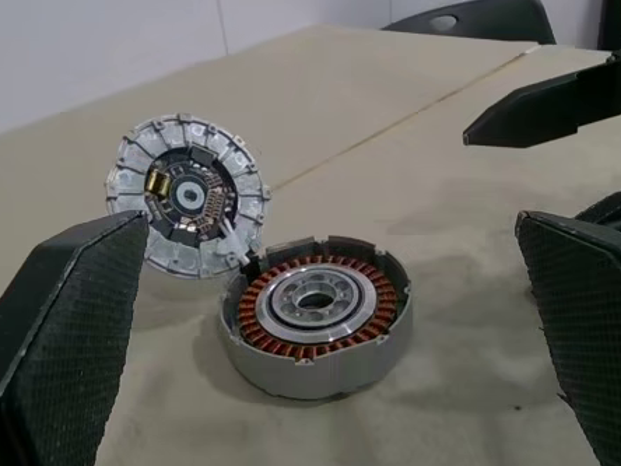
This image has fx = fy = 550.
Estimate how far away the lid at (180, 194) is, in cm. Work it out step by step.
Physical size ≈ 6.9 cm
Edges: (112, 168), (261, 225)
Size in pixels = √((261 − 112)² + (225 − 168)²) = 160 px
Distance from the camera = focal length × physical size ÷ size in pixels = 550 × 6.9 ÷ 160 = 23.7 cm
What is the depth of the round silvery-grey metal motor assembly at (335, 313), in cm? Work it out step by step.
Physical size ≈ 7.8 cm
Edges: (223, 339), (411, 297)
Size in pixels = √((411 − 223)² + (339 − 297)²) = 193 px
Distance from the camera = focal length × physical size ÷ size in pixels = 550 × 7.8 ÷ 193 = 22.2 cm
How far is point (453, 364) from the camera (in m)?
0.221
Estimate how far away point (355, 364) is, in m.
0.208
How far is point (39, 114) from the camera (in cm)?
60.6
